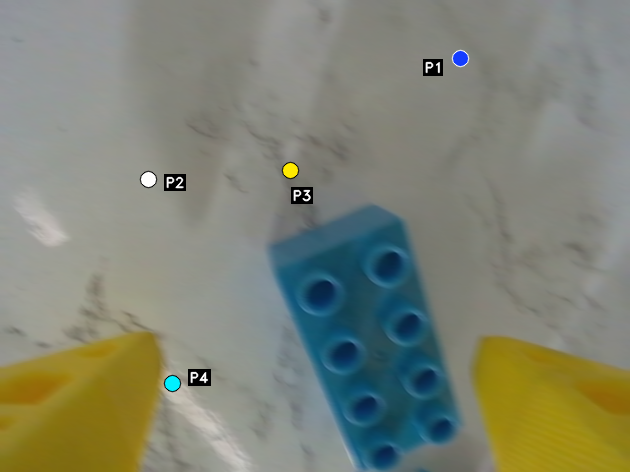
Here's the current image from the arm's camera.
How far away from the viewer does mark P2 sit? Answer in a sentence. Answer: The distance from the camera to mark P2 comes out to 9.2 centimetres.
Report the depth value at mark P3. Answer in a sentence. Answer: Looking through the camera, mark P3 is about 9.9 centimetres away.
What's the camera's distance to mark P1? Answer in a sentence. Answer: The camera depth at mark P1 is 10.0 centimetres.
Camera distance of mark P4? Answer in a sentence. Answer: Judging by eye, mark P4 is 10.7 centimetres from the camera.
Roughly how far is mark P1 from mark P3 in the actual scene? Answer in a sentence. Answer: Mark P1 and mark P3 are 5.3 centimetres apart.
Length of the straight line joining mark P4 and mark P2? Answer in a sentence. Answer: As the crow flies, mark P4 to mark P2 is 5.7 centimetres.
